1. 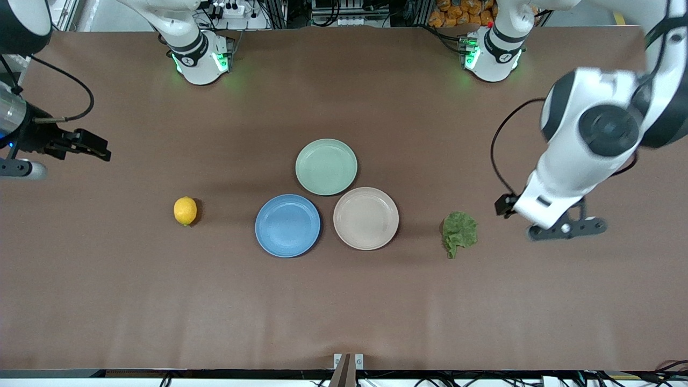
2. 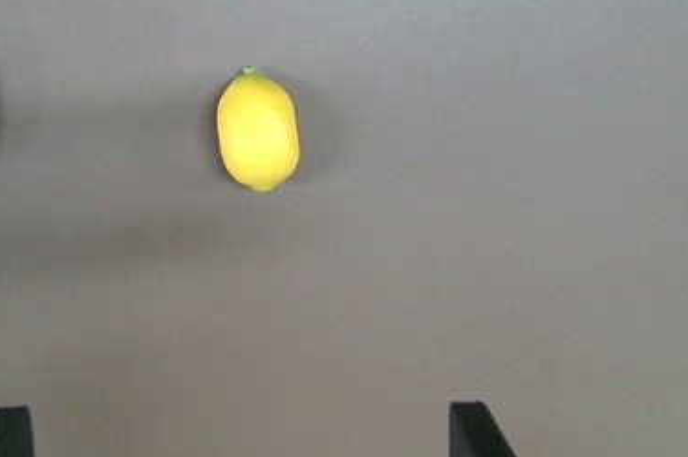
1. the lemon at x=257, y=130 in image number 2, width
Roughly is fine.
Approx. 0.06 metres
